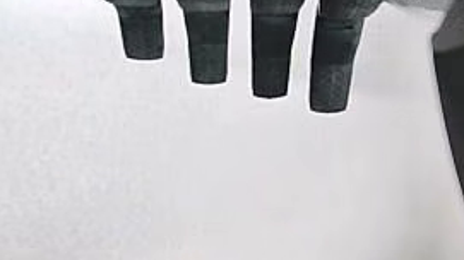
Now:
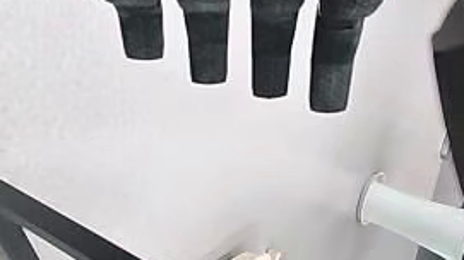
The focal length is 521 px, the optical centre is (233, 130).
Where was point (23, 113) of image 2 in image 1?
[90, 236]
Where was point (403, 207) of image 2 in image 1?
out of view
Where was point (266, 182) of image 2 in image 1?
out of view
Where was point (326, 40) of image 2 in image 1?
on the gripper
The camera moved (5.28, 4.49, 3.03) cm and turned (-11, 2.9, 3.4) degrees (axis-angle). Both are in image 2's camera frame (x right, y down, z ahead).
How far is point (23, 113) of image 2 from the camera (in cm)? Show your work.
Same point in image 1: (90, 236)
Lens distortion: small
Without the rotation = (90, 236) rotated by (11, -2.9, -3.4) degrees = (68, 144)
Disparity in x = 68 - 23 = 45 px
Pixels from centre = 68 - 233 = -165 px
Depth = (focal length * move right - pixels from centre * move ahead) / disparity = (521 * 5.28 - (-165) * 3.03) / 45 = (2750.88 - (-499.95)) / 45 = 3250.83 / 45 = 72.2 cm
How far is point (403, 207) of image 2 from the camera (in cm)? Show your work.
Same point in image 1: out of view, so can't triangulate
Estimated depth ≈ 195.3 cm
